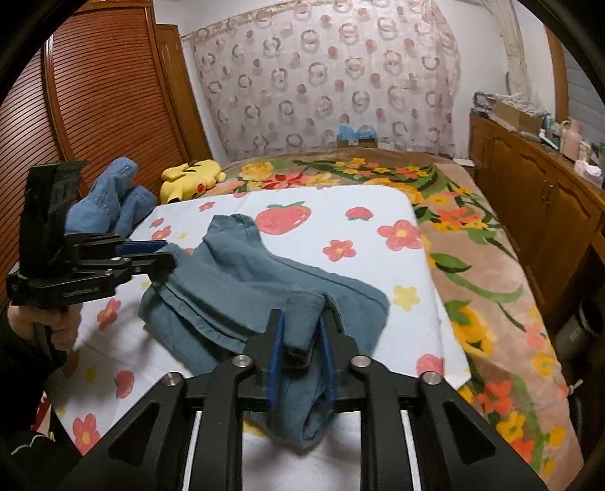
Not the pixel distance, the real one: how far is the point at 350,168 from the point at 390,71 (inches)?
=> 47.7 in.
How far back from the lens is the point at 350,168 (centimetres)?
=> 93.4 cm.
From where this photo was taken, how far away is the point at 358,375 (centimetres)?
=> 7.0 cm.
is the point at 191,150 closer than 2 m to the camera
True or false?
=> True.
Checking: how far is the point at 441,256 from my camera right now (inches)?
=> 19.5 in.
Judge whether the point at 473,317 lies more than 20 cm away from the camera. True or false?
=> True.
